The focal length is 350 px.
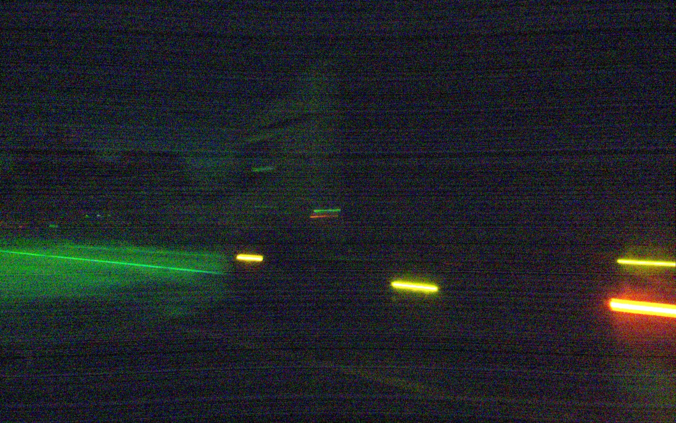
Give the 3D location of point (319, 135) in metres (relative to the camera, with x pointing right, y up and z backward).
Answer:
(-0.27, 1.14, -4.97)

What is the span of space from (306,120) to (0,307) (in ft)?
19.6

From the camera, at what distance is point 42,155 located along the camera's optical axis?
32523mm

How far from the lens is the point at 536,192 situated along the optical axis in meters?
3.42

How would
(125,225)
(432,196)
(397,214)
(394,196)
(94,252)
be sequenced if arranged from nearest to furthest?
(432,196) → (397,214) → (394,196) → (94,252) → (125,225)

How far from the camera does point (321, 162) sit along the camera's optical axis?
503 centimetres

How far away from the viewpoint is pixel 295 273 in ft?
17.7

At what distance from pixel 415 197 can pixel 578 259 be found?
5.74 ft

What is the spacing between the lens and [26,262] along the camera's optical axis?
40.0 feet

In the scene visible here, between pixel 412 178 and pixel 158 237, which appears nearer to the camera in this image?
pixel 412 178

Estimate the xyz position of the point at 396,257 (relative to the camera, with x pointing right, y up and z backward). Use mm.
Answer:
(820, -538, -4898)

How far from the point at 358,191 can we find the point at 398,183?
1.00m

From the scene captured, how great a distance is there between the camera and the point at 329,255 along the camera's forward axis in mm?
4950

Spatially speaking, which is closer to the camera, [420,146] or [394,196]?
[420,146]

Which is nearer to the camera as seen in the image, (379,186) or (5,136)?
(379,186)

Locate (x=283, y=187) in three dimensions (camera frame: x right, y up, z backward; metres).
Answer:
(-0.86, 0.46, -5.41)

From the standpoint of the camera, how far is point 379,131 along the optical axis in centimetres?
441

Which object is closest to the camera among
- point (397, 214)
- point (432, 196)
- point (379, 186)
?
point (432, 196)

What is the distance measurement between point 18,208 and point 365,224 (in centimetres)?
3579

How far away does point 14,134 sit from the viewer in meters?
28.4

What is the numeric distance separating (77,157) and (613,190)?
40.7 metres

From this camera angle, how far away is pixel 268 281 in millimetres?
5539

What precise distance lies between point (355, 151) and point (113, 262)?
1130 centimetres
